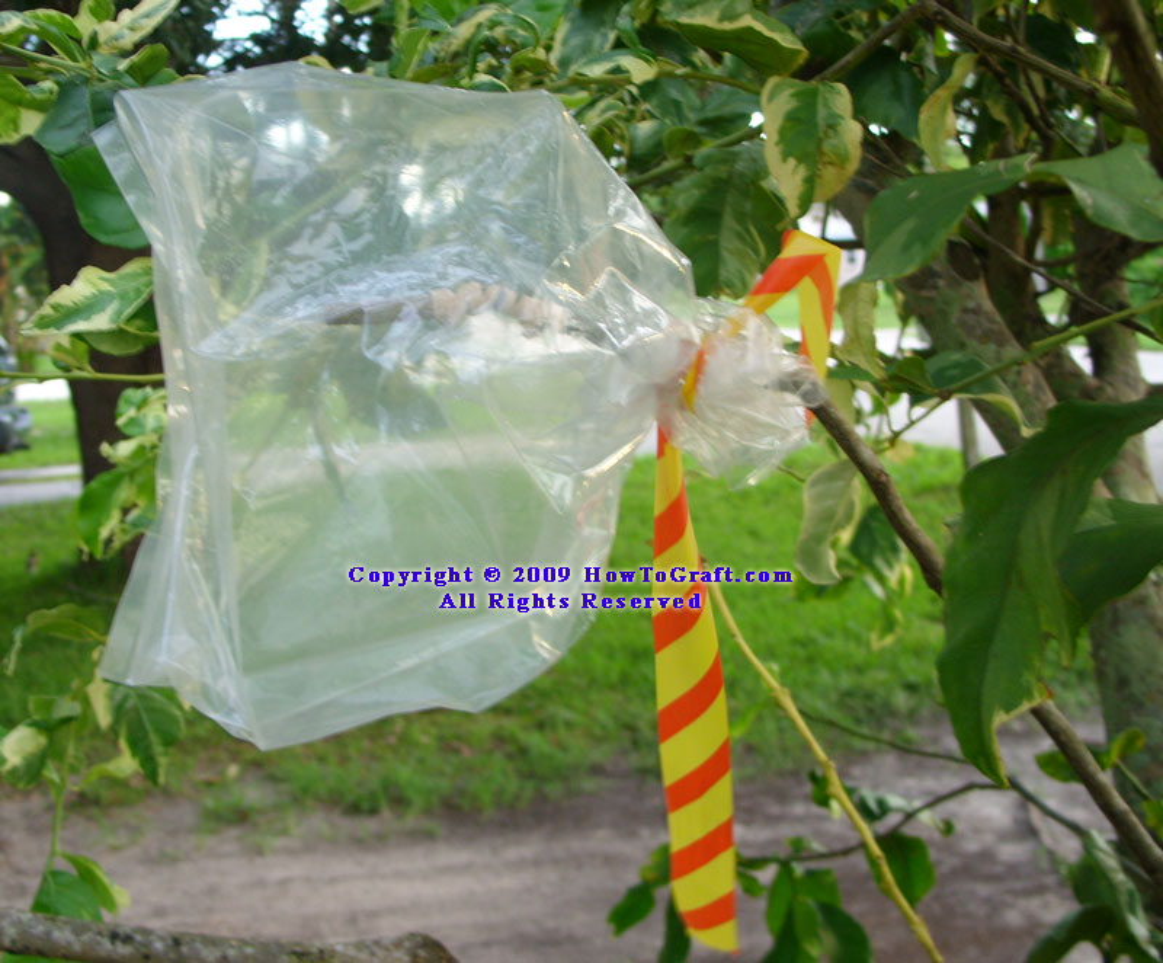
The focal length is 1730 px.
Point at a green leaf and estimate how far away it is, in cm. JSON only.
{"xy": [928, 214], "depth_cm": 42.9}
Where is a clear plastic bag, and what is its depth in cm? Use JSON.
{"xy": [383, 392], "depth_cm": 46.3}
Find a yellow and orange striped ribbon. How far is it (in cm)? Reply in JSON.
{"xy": [699, 639], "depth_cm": 46.5}
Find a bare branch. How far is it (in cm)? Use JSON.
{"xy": [884, 492], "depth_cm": 50.5}
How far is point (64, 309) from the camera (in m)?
0.519
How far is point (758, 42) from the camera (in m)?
0.507
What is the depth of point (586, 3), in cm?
56.3
